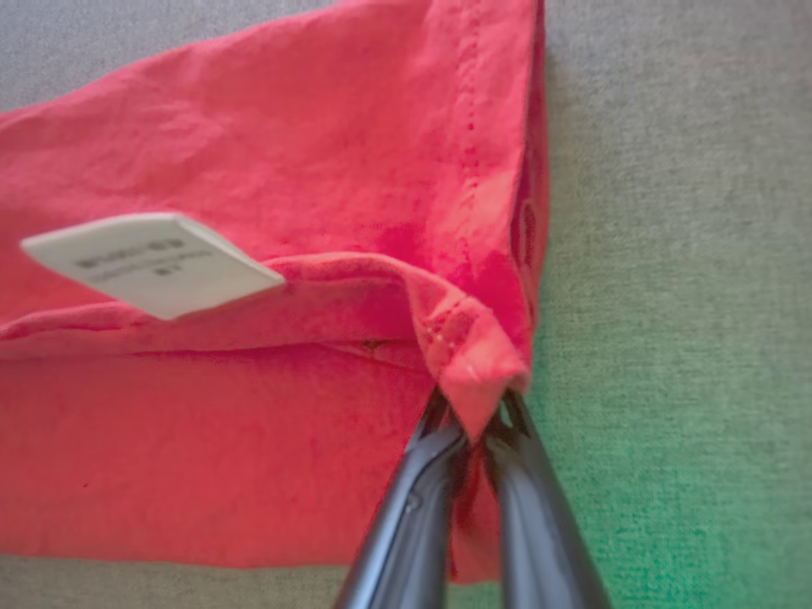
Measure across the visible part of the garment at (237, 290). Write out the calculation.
Physical span ≈ 14.4 cm
Edges: (237, 34), (237, 566)
Span in the image = 566 − 34 = 532 px
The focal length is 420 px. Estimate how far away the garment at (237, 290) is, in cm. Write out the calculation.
Distance = focal length × physical span ÷ span in the image = 420 × 14.4 ÷ 532 = 11.4 cm
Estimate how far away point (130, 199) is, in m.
0.117
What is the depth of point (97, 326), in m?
0.109
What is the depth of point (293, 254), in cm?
10.7
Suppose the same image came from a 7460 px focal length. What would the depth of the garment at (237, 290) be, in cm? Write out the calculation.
Distance = focal length × physical span ÷ span in the image = 7460 × 14.4 ÷ 532 = 201.9 cm
